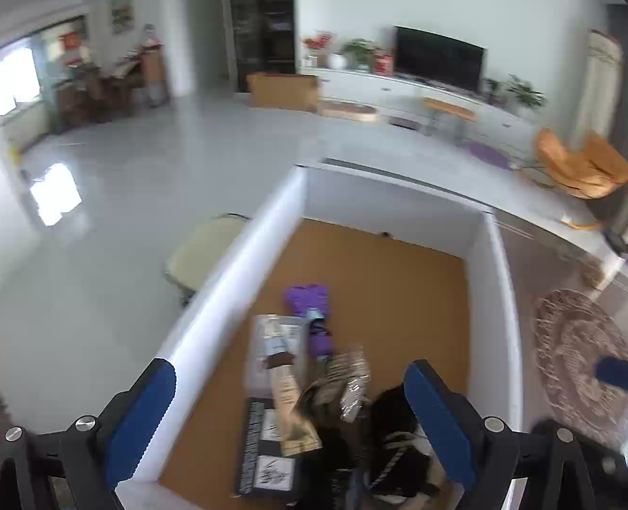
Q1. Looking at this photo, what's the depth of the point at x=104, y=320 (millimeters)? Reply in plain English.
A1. The distance between the lens and the point at x=104, y=320 is 1109 mm.

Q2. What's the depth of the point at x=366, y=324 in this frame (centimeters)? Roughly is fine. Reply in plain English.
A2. The estimated depth of the point at x=366, y=324 from the camera is 36 cm.

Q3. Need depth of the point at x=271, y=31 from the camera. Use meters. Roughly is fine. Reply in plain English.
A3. In camera coordinates, the point at x=271, y=31 has a depth of 2.45 m.

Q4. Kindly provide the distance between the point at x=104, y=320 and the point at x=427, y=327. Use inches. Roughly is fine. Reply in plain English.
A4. In the real scene, the point at x=104, y=320 and the point at x=427, y=327 are separated by 54 in, point to point.

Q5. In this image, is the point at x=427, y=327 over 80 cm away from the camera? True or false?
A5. false

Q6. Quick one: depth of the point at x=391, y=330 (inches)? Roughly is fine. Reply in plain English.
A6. The point at x=391, y=330 is at a depth of 14 in.

